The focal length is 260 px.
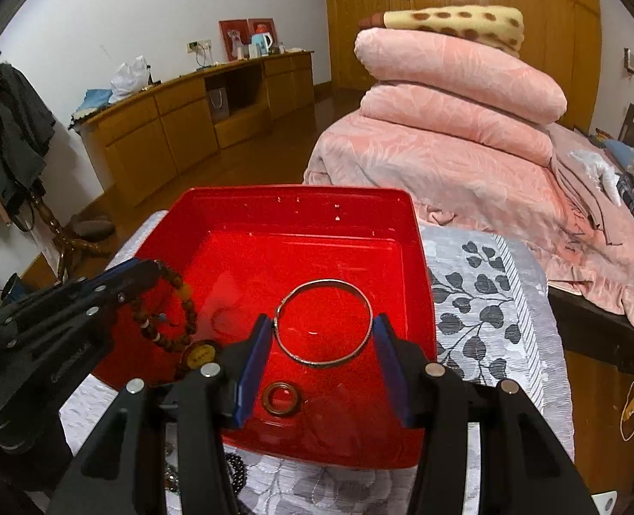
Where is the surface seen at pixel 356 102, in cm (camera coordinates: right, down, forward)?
(43.9, -174.0, 256.4)

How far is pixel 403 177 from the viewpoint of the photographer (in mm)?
582

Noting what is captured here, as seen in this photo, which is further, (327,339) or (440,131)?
(440,131)

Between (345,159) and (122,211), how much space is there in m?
1.488

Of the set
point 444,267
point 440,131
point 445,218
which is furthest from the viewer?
point 440,131

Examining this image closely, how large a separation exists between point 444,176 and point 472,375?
488 millimetres

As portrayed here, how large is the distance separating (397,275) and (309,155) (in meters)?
1.490

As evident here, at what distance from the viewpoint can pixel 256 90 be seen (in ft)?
5.922

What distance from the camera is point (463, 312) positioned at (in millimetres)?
213

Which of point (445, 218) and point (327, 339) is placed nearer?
point (327, 339)

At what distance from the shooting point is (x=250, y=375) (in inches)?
3.22

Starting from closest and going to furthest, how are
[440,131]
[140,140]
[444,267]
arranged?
1. [444,267]
2. [440,131]
3. [140,140]

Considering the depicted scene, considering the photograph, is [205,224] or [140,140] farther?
[140,140]

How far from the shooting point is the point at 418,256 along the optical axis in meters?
0.193

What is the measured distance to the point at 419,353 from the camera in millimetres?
87

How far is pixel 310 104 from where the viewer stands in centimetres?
241.0

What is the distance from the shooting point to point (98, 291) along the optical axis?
9.8cm

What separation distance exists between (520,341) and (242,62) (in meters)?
2.076

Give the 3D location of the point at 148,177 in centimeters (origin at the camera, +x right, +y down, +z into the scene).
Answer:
(-99.2, -46.6, 126.6)

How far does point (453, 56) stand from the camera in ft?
1.543

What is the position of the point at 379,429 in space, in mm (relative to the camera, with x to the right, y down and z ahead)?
(43, 122, 154)

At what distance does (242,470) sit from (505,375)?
221mm

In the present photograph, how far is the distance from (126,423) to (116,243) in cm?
153.3
